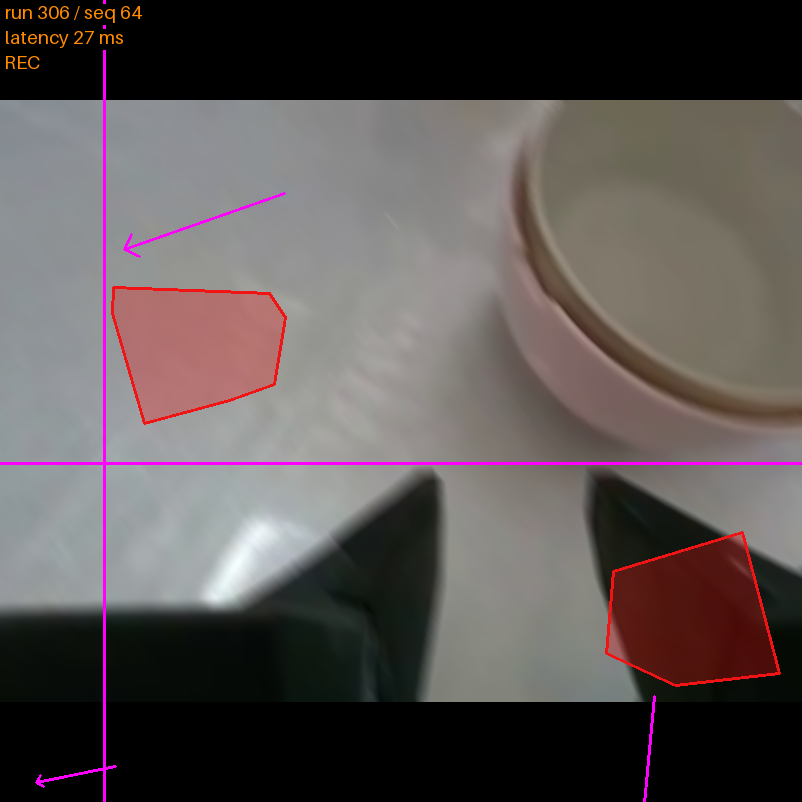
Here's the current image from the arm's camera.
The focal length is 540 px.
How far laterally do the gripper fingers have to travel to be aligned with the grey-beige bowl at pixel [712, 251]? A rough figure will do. Right 12 cm.
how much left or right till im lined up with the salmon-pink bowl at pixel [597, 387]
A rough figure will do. Right 4 cm.
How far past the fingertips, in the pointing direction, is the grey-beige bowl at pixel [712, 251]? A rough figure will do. 20 cm.
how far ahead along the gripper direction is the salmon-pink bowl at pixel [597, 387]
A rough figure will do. 11 cm.
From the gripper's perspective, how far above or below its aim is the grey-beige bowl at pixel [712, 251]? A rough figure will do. Up 3 cm.
